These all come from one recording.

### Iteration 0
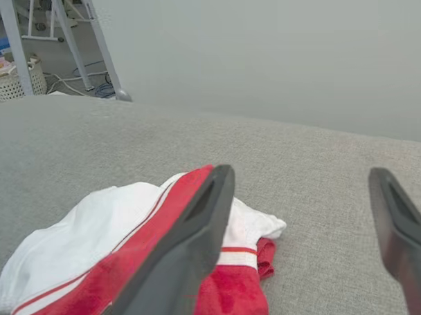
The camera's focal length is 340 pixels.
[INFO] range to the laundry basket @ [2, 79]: 152.4 centimeters
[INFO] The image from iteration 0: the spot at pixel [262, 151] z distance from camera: 40.9 centimeters

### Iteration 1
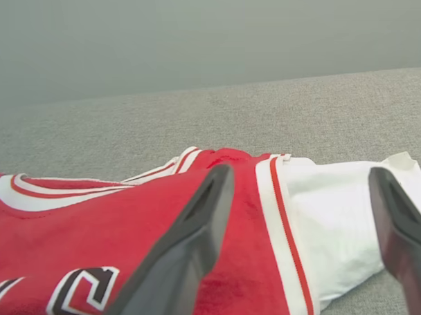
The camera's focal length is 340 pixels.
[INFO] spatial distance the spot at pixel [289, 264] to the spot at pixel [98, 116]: 30.5 centimeters
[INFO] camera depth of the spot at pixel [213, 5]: 57.2 centimeters
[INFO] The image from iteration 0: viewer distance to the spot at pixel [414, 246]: 7.0 centimeters
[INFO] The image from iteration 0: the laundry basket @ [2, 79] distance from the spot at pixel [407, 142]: 157.8 centimeters
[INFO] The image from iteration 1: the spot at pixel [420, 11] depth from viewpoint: 49.8 centimeters
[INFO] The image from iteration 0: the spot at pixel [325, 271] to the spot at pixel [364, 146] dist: 20.0 centimeters
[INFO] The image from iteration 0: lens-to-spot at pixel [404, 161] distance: 35.6 centimeters
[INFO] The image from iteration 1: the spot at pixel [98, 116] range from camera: 41.4 centimeters
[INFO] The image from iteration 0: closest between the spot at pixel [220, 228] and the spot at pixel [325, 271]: The spot at pixel [220, 228]
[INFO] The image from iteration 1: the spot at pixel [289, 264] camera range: 17.8 centimeters
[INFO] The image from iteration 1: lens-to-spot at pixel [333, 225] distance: 18.4 centimeters
